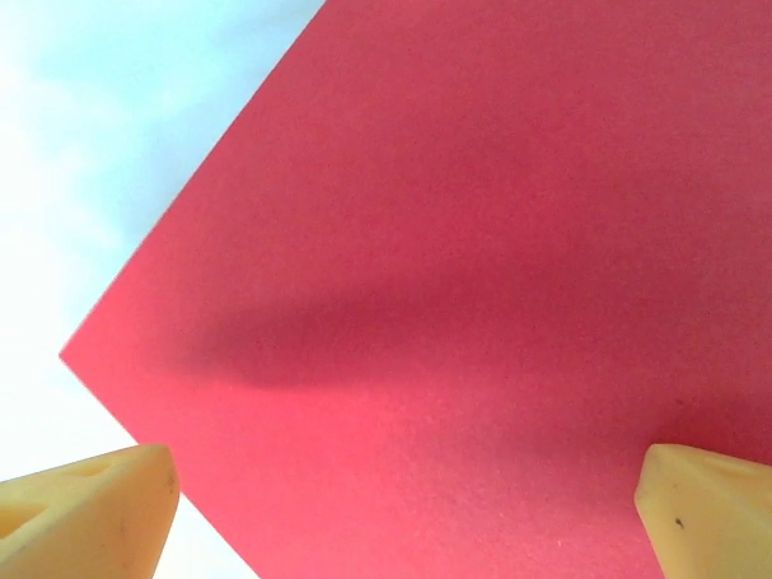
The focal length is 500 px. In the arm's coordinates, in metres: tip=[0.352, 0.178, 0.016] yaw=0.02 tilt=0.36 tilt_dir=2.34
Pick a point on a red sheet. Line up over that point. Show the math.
Red sheet: pixel (509, 262)
Spot straight below the gripper: (420, 446)
Error right in the picture ≈ 0.016 m
Error up in the picture ≈ 0.039 m
Picture right, in the arm's axes = (cos(yaw), sin(yaw)) = (cos(0.02), sin(0.02)) = (1.000, 0.020)
Picture up, in the arm's axes = (-sin(yaw), cos(yaw)) = (-0.020, 1.000)
Move = error right × picture right + error up × picture up = 0.016 × (1.000, 0.020) + 0.039 × (-0.020, 1.000) = (0.015, 0.039) m
Target = tip + move = (0.352, 0.178) + (0.015, 0.039) = (0.367, 0.217) m
Length of the move = √(0.015² + 0.039²) = 0.042 m
Lined up already (within 0.02 m)? 0.042 ≥ 0.02, so no
